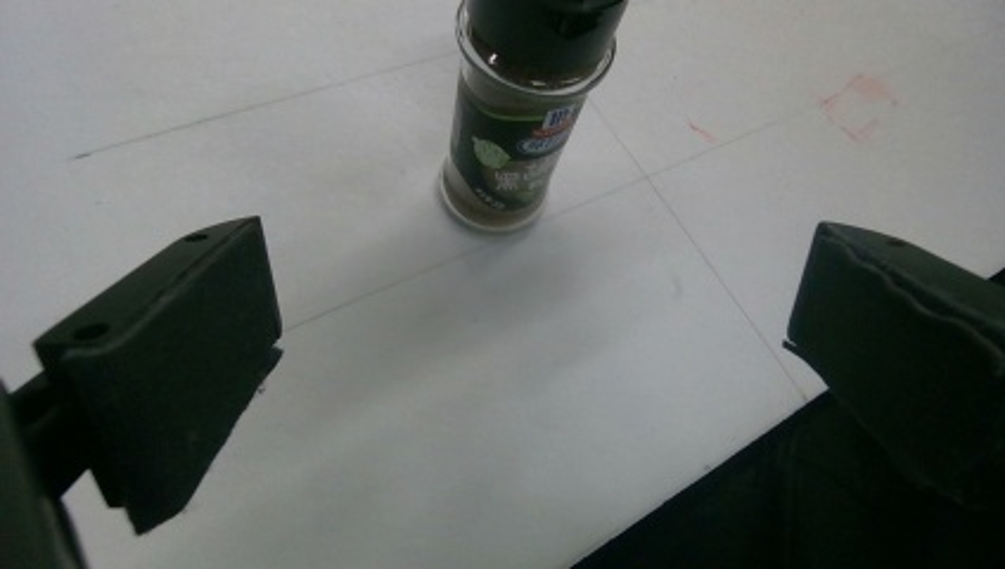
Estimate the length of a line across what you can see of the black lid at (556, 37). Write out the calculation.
Actual span: about 3.3 cm
Endpoints: (475, 37), (612, 37)
Span in the image = 612 - 475 = 137 px
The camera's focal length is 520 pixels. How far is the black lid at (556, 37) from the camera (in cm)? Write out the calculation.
Distance from the camera = focal length * actual span / span in the image = 520 * 3.3 / 137 = 12.5 cm
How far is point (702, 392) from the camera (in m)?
0.181
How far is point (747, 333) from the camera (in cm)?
19.4
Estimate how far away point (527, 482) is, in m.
0.159
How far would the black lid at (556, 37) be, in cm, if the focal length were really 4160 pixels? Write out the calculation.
Distance from the camera = focal length * actual span / span in the image = 4160 * 3.3 / 137 = 100.2 cm
